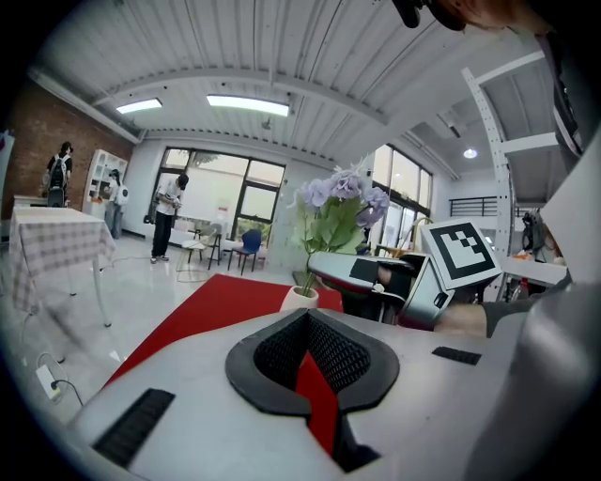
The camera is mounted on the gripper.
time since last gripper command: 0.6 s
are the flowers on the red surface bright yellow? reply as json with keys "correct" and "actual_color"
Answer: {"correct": false, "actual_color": "light purple"}
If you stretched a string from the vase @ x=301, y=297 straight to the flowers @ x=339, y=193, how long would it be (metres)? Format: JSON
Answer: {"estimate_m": 0.13}
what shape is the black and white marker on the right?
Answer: square
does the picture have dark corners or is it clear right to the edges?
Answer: dark, rounded corners
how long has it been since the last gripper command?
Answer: 0.6 s
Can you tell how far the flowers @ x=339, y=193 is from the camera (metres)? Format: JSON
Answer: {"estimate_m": 0.15}
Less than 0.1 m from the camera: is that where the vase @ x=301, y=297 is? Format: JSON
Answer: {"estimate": false}
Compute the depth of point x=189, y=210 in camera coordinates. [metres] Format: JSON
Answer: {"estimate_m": 2.93}
